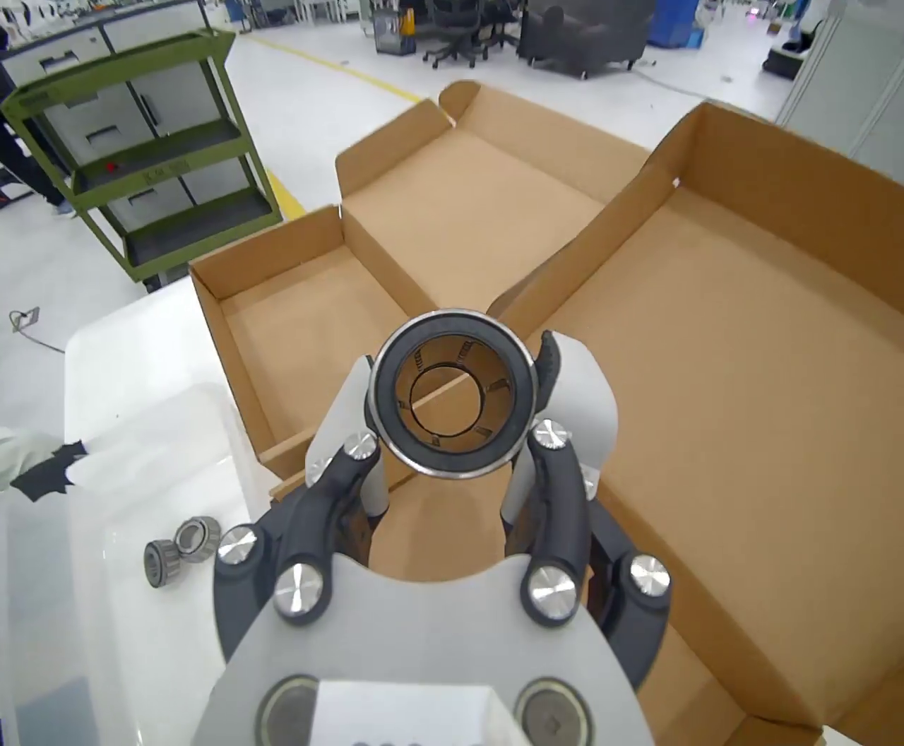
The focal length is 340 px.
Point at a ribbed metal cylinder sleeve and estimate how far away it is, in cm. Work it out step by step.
Pixel: (385, 385)
Edges: (439, 477), (468, 310)
Size in the image = √((468 - 439)² + (477 - 310)²) = 169 px
Real size ≈ 5.1 cm
Distance = focal length × real size / size in the image = 340 × 5.1 / 169 = 10.3 cm
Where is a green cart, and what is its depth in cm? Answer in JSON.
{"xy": [142, 141], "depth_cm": 124.2}
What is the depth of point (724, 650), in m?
0.19
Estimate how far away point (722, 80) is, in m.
2.67
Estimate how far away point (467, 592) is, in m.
0.06
